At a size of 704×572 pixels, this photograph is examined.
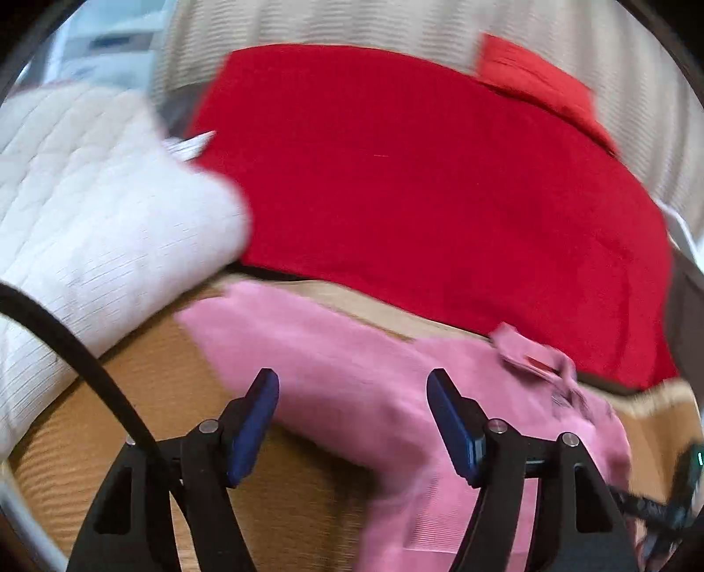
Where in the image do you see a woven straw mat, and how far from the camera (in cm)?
(145, 396), 21.9 cm

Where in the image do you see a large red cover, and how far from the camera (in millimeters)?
(417, 185), 461 millimeters

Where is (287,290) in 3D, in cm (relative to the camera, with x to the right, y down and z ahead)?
(-9.9, -2.2, 41.2)

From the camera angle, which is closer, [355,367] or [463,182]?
[355,367]

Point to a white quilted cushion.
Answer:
[88,211]

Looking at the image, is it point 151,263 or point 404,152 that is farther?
point 404,152

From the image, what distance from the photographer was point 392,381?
9.20 inches

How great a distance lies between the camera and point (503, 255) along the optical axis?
0.45m

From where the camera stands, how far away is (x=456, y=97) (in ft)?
1.47

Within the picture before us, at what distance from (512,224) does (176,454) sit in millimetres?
566

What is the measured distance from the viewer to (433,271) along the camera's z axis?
45.5cm

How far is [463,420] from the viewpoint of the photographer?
0.08 meters

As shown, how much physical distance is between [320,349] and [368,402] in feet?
0.26

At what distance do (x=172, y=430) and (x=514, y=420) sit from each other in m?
0.37

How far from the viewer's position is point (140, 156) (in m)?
0.36

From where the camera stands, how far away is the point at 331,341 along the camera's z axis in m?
0.28

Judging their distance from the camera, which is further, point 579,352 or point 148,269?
point 579,352

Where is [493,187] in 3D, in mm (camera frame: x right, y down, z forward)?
(279, -230, 447)

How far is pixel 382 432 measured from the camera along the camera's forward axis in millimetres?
202

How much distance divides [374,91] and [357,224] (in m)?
0.34

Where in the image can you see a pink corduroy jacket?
(379, 387)
